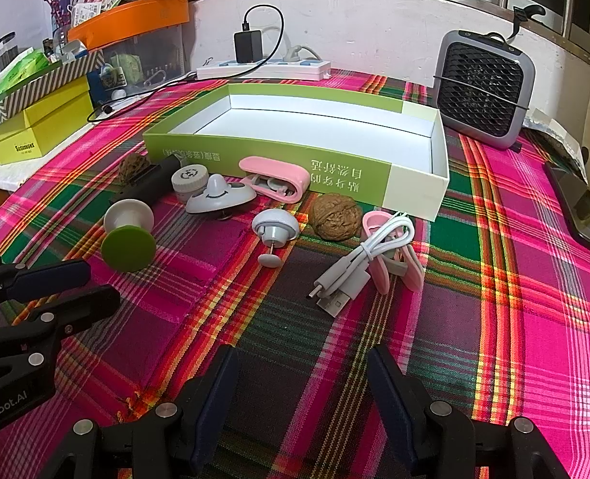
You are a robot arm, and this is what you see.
depth of point (63, 182)
(in centimetres) Answer in JSON.
Answer: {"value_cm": 26.1}
depth of the green box at (262, 149)
(in centimetres) Answer in JSON.
Answer: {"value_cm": 19.4}
depth of point (521, 395)
(in centimetres) Answer in JSON.
Answer: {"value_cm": 9.7}
depth of point (377, 391)
(in centimetres) Answer in JSON.
Answer: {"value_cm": 9.3}
depth of point (444, 264)
(in centimetres) Answer in JSON.
Answer: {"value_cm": 15.8}
